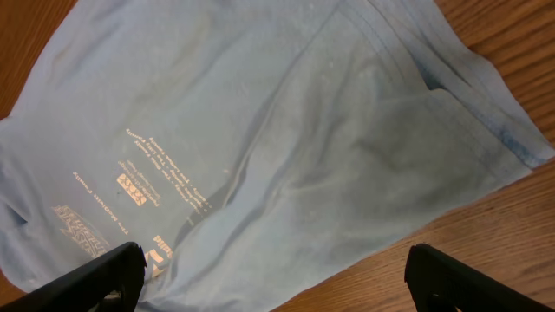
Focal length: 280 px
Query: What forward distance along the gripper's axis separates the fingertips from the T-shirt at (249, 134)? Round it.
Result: About 6 inches, forward only.
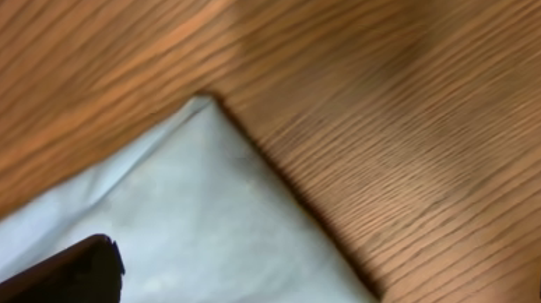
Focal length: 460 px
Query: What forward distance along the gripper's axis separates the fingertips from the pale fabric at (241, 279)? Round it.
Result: About 5 inches, forward only.
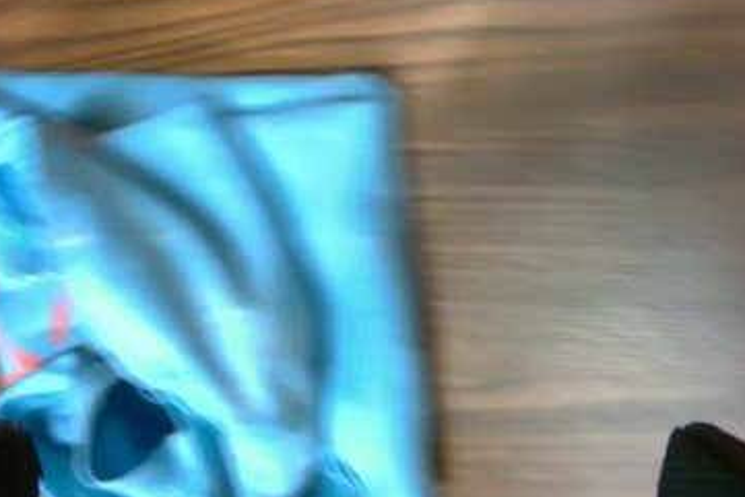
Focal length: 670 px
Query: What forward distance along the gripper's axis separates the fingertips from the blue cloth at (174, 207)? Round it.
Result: About 5 inches, forward only.
